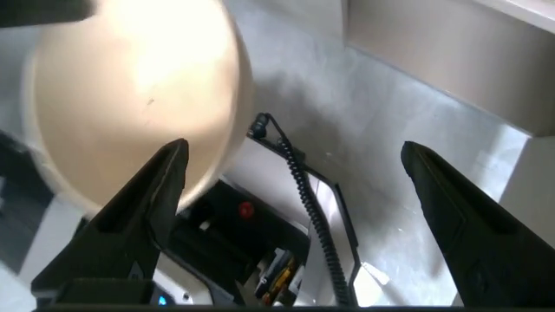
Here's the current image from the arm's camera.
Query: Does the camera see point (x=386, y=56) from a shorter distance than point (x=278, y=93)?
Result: yes
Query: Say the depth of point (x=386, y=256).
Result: approx. 69.3 cm
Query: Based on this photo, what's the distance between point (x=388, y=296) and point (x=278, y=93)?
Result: approx. 58.9 cm
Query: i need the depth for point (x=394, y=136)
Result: approx. 67.5 cm
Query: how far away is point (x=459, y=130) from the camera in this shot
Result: approx. 63.4 cm
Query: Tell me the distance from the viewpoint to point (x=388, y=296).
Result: approx. 69.8 cm
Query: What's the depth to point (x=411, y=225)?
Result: approx. 67.1 cm
